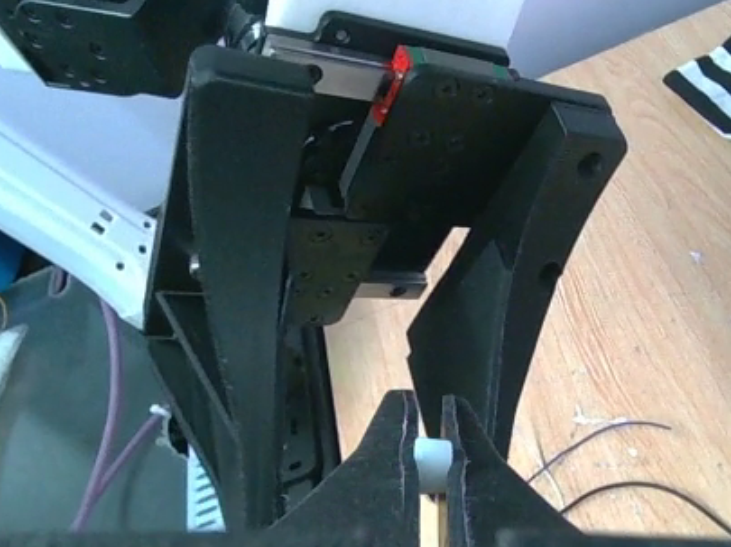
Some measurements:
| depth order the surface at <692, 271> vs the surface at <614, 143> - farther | The surface at <692, 271>. |
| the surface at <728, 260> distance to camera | 20.2 inches. |
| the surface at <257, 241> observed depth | 6.4 inches. |
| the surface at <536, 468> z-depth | 18.9 inches. |
